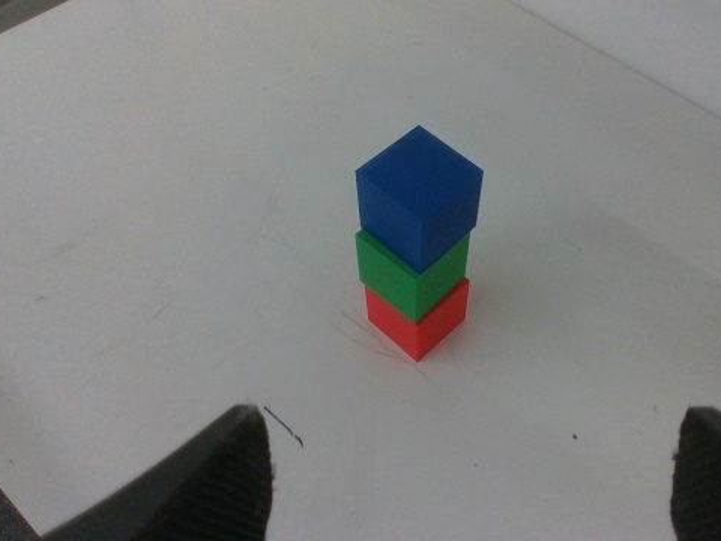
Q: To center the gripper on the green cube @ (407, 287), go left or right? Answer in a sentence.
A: To center on the green cube @ (407, 287), the arm must translate left.
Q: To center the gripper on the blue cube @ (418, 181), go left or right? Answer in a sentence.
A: To center on the blue cube @ (418, 181), the arm must translate left.
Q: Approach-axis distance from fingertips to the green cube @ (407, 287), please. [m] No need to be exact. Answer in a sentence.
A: In the pointing direction, the distance still to close between the jaws and the green cube @ (407, 287) is 0.28 m.
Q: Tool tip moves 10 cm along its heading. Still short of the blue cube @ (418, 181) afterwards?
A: yes
